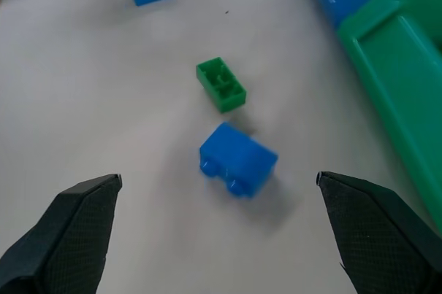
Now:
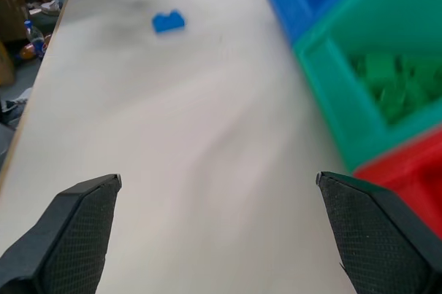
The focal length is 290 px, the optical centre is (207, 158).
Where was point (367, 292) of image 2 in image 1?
on the gripper
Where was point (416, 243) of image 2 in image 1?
on the gripper
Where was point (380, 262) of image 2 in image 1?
on the gripper
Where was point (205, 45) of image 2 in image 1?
[203, 24]
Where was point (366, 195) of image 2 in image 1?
on the gripper
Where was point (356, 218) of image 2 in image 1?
on the gripper
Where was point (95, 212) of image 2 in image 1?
on the gripper
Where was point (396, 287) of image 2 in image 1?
on the gripper
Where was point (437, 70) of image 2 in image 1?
out of view
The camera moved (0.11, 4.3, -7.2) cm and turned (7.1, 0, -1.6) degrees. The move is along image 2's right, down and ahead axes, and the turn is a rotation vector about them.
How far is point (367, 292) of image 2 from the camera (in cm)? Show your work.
Same point in image 1: it moves with the camera, so can't triangulate
Depth by eye: about 7.2 cm
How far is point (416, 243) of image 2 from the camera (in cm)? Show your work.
Same point in image 1: it moves with the camera, so can't triangulate
Depth by eye: about 6.0 cm
